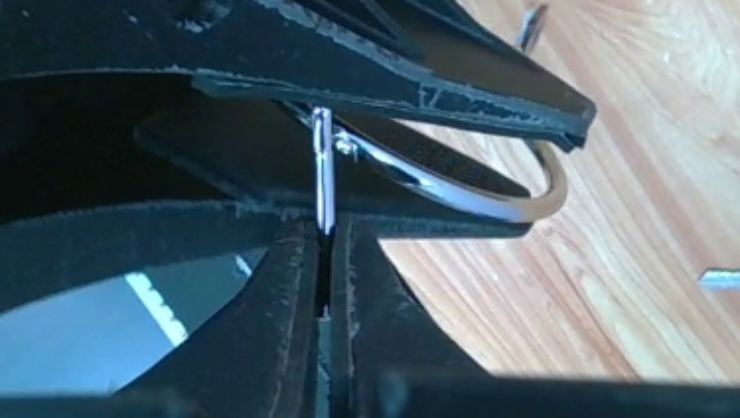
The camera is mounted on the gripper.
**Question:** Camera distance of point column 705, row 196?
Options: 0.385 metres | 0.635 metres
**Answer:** 0.385 metres

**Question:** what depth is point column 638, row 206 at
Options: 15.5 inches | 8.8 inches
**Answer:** 15.5 inches

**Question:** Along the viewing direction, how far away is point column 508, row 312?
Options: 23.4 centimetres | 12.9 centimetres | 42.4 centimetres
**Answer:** 42.4 centimetres

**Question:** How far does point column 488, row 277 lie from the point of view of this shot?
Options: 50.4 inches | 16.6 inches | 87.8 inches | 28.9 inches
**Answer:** 16.6 inches

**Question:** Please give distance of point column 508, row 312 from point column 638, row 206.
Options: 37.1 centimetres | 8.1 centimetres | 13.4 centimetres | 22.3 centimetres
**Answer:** 8.1 centimetres

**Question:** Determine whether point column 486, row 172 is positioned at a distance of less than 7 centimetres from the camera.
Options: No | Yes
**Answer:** No

